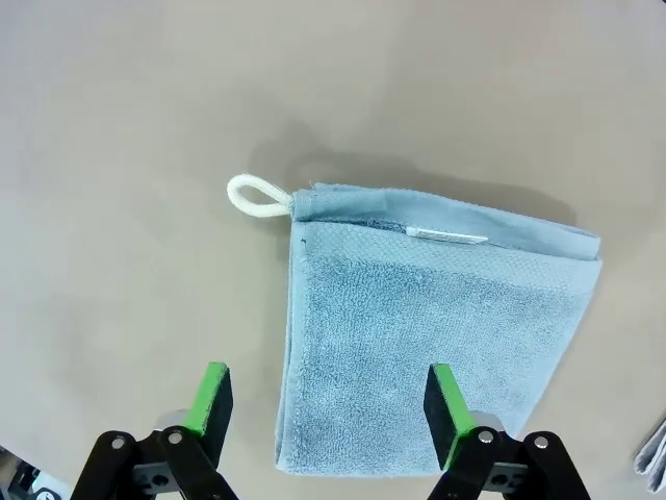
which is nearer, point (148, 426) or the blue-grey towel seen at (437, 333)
The blue-grey towel seen at (437, 333)
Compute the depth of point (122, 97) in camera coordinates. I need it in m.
0.170 m
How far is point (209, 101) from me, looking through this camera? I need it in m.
0.170 m
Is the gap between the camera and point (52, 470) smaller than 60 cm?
Yep
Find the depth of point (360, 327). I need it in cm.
18.3 cm
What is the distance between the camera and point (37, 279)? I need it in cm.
21.8 cm
